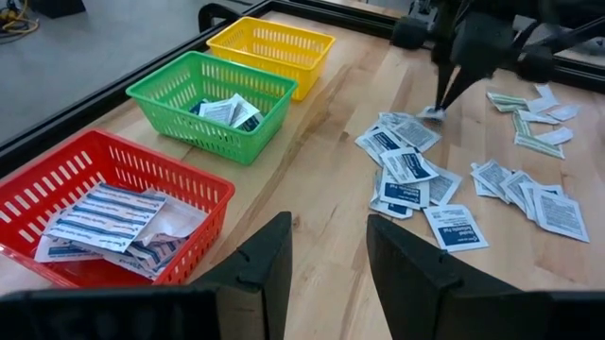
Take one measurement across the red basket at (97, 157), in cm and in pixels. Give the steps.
Physical size ≈ 15.1 cm
Opposite edges: (8, 178), (201, 256)
Size in the image = √((201 - 8)² + (256 - 178)²) = 208 px
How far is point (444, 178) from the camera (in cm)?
34.1
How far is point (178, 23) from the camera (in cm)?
267.1
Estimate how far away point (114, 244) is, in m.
0.217
